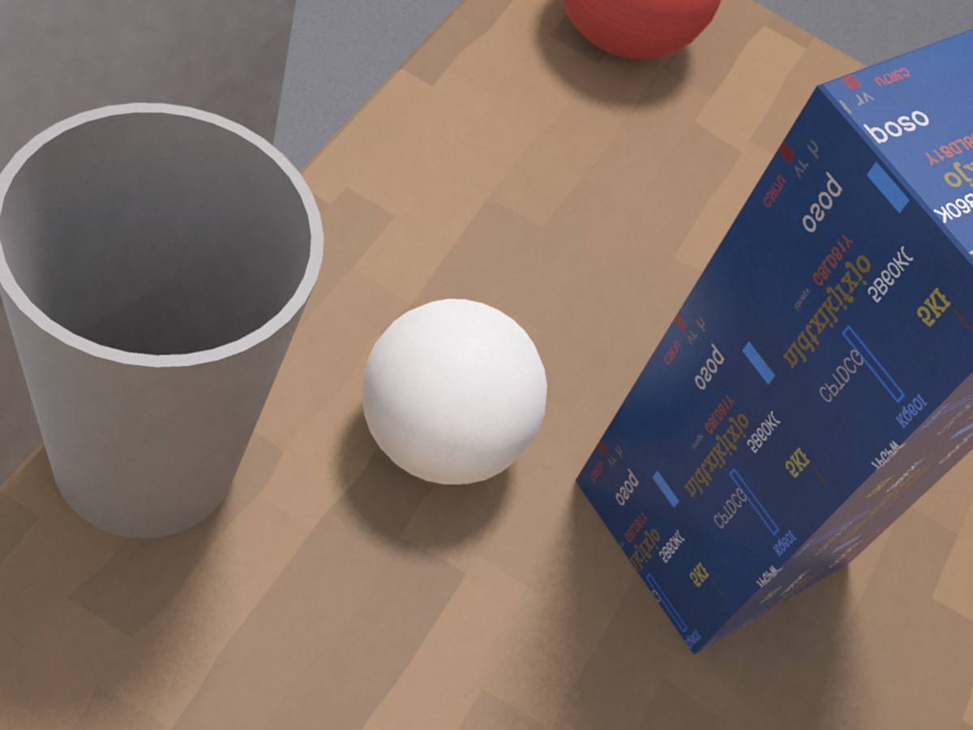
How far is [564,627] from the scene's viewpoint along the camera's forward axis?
427mm

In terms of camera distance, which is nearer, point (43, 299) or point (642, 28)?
point (43, 299)

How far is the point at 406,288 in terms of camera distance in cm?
48.1

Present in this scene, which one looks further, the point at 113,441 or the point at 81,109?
the point at 81,109

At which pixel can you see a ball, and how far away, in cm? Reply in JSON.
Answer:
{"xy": [454, 392], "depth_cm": 40.0}

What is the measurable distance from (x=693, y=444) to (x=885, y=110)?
121 millimetres

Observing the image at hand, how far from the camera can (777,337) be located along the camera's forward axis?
1.126 feet

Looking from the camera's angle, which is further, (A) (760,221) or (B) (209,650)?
(B) (209,650)

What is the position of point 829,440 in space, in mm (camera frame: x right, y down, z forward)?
(84, 18, 340)

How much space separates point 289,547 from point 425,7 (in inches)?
45.52

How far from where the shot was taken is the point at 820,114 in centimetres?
30.4

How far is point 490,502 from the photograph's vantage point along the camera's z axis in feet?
1.456

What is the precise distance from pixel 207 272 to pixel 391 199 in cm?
12.1

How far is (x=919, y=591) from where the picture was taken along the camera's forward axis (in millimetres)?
463

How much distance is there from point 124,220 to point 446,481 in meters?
0.121

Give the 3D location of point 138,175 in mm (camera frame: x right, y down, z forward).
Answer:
(-91, -49, 364)

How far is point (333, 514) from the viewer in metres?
0.429

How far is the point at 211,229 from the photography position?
37.9 cm
